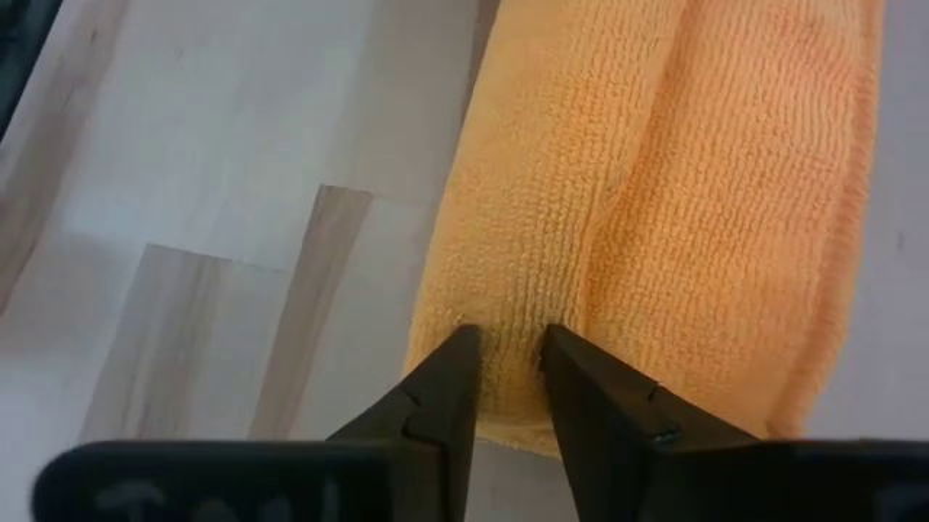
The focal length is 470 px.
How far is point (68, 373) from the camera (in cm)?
12.1
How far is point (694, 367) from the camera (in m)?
0.11
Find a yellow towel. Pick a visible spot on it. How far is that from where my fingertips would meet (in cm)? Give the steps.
Where the fingertips would meet: at (509, 343), depth ≈ 10.9 cm
Yellow towel: at (649, 222), depth ≈ 11.5 cm
Ahead = object depth - fingertip depth = 11.5 - 10.9 = 0.6 cm
Right of the fingertips ≈ 3.5 cm
Down from the fingertips ≈ -2.8 cm
Total distance = √(ahead² + right² + down²) = √(0.6² + 3.5² + (-2.8)²) = 4.5 cm
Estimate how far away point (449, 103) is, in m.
0.13
